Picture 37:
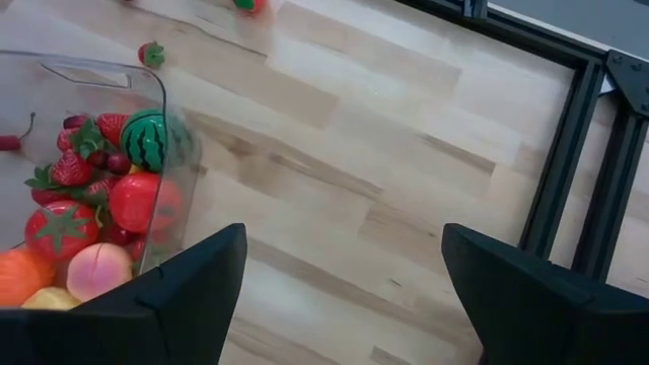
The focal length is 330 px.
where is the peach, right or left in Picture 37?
Left.
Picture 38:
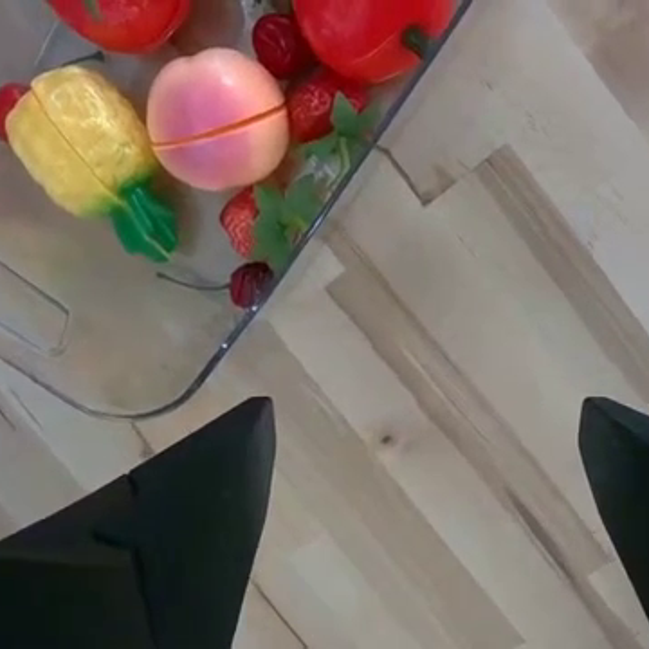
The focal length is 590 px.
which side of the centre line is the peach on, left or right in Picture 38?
Left.
